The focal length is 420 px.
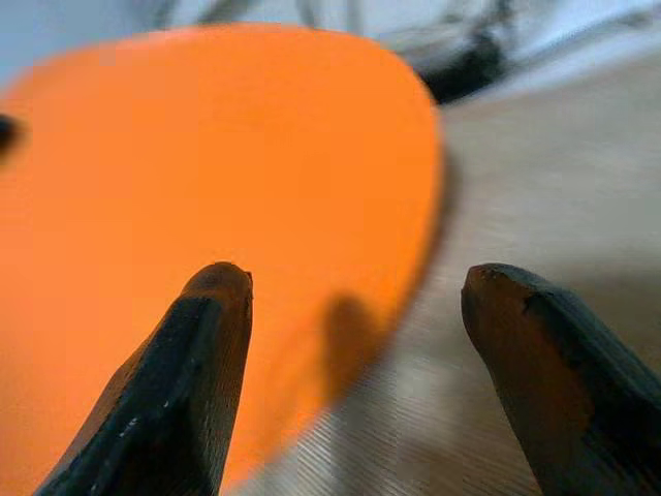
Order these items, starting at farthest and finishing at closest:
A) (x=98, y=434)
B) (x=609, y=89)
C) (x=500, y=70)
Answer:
(x=500, y=70) > (x=609, y=89) > (x=98, y=434)

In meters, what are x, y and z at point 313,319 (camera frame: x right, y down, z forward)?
(-0.006, 0.026, 0.139)

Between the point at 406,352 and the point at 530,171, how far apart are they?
4.46 inches

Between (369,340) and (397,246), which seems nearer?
(369,340)

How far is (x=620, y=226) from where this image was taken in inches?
5.27

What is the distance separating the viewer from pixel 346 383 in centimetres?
13.0

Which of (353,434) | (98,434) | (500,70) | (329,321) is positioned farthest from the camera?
(500,70)

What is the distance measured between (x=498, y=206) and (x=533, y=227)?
0.024 meters

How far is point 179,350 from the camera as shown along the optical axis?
0.210 feet

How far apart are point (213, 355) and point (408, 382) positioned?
74 millimetres

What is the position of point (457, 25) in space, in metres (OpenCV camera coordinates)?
(0.118, -0.203, 0.383)

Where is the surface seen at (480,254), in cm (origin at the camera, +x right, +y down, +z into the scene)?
(5.6, 0.4, 15.5)

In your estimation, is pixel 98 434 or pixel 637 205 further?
pixel 637 205

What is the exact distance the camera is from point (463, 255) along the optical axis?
15.7cm

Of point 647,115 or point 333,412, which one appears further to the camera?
point 647,115

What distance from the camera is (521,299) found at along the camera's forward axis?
78mm

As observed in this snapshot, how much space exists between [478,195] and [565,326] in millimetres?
132

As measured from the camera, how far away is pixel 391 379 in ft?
0.411

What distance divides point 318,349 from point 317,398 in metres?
0.015

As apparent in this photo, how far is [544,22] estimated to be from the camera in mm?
342

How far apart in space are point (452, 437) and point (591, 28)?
1.130 feet

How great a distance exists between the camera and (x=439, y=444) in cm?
10.3

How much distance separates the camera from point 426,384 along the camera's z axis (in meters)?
0.119
